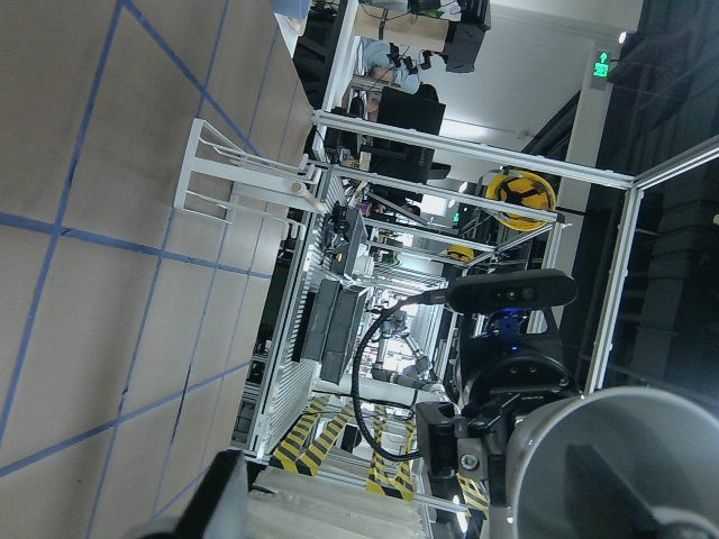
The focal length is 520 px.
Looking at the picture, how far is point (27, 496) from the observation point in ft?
1.826

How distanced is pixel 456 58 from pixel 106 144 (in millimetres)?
1925

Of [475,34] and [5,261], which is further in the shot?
[475,34]

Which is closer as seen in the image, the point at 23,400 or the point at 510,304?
the point at 510,304

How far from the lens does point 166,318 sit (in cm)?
81.1

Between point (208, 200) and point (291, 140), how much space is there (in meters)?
0.498

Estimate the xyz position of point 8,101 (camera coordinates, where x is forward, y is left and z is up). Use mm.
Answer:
(408, 278, 134)

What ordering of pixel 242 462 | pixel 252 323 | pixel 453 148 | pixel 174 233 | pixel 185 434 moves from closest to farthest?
1. pixel 242 462
2. pixel 174 233
3. pixel 185 434
4. pixel 252 323
5. pixel 453 148

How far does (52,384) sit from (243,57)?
58.7 centimetres

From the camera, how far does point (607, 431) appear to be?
0.746 feet

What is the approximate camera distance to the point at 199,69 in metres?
0.724

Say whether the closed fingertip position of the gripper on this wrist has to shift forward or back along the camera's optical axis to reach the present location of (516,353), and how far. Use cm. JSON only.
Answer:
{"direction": "forward", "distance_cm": 19.0}

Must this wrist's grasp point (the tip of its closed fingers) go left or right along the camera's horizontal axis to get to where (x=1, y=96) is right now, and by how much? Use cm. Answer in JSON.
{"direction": "left", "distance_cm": 29.1}

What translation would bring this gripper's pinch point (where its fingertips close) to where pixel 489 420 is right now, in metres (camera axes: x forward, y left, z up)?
(0.126, -0.057, -0.025)

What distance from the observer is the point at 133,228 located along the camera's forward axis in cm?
64.7

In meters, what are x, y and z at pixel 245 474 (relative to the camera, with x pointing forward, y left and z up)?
(0.143, 0.032, -0.056)

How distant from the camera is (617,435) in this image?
0.227 metres

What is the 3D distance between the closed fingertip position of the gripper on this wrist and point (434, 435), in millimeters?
128

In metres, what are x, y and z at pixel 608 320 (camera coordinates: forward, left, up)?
(1.333, -0.629, -0.126)

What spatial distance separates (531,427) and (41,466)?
560 millimetres

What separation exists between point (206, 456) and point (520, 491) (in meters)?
1.128

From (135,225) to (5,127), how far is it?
0.802 ft

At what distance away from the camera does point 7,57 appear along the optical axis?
1.300 ft

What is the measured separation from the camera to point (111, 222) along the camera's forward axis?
23.45 inches

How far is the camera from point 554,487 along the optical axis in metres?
0.231

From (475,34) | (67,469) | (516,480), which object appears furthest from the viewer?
(475,34)
